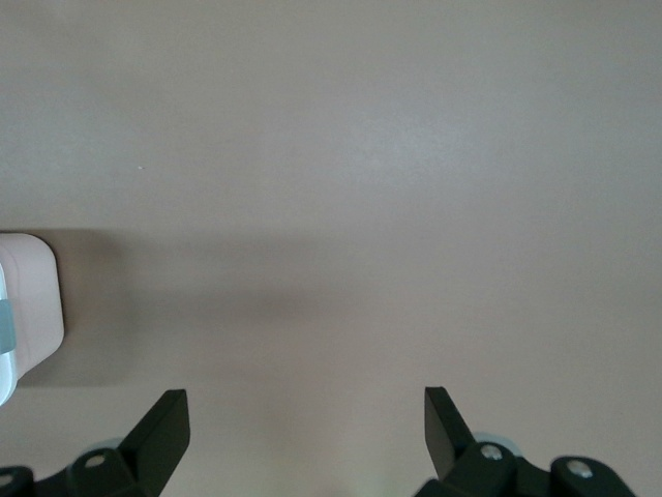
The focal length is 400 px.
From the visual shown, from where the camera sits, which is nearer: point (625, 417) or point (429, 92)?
point (429, 92)

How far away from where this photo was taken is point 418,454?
65.7cm

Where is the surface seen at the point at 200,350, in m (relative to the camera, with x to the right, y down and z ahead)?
(-0.213, 0.160, 0.636)

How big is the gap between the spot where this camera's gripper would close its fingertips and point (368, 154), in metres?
0.464

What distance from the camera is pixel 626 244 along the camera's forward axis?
590 millimetres

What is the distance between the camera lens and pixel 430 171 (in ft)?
1.905

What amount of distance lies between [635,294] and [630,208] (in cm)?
13.2

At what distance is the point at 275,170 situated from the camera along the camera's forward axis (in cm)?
58.7

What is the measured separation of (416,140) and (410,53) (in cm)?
11.9

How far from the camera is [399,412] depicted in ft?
2.116

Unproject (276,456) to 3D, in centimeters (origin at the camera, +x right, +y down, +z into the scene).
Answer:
(-9.5, 34.3, 66.4)

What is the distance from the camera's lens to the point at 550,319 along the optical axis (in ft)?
2.011

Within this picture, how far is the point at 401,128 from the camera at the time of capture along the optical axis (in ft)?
1.876

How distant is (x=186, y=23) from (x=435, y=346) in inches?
23.55

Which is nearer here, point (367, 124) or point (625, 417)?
point (367, 124)

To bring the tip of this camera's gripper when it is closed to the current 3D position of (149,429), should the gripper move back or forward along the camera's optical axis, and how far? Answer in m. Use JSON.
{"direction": "back", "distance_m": 0.039}

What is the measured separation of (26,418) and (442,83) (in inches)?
33.46

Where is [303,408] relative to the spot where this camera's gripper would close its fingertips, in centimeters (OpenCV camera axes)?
(-3.8, 19.7, 48.5)

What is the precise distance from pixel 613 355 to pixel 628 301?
8.8 centimetres

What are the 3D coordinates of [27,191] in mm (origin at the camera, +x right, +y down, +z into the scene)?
(-465, -90, 601)

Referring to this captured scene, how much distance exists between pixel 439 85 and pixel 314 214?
0.832ft

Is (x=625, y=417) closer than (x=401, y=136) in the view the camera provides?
No

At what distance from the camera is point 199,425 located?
25.91 inches

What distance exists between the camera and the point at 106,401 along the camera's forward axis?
65.5 centimetres

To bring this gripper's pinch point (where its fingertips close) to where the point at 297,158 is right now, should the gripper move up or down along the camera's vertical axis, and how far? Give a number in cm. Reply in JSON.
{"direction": "up", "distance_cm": 19.2}
